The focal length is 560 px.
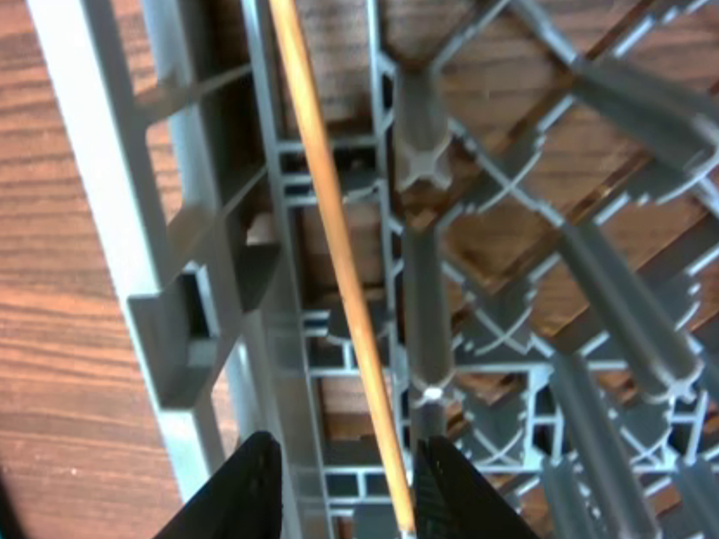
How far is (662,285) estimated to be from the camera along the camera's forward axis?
0.640ft

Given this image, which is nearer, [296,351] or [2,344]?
[296,351]

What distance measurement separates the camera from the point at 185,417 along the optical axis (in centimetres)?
12.4

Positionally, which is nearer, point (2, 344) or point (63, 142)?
point (63, 142)

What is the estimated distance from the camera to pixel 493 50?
0.585 feet

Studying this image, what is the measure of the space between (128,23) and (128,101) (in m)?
0.106

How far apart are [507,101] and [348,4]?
6.0 centimetres

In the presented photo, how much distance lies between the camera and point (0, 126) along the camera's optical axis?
204 millimetres

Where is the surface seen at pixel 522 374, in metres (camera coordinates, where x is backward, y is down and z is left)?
(-0.225, 0.041, -0.065)

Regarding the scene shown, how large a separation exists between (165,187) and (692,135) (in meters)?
0.172

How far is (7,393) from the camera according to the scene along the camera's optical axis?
26.5cm

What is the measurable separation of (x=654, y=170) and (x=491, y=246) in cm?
5.9

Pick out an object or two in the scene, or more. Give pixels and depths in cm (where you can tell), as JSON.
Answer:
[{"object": "thin wooden stick", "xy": [336, 246]}, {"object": "grey dish rack", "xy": [168, 323], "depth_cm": 12.7}]

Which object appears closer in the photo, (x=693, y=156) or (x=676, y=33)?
(x=693, y=156)

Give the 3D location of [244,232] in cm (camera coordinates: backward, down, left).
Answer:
(-17.7, -1.2, 3.6)

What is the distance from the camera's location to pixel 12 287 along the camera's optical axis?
23.7cm

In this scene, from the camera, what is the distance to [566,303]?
216 millimetres

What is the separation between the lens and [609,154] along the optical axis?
0.625 ft
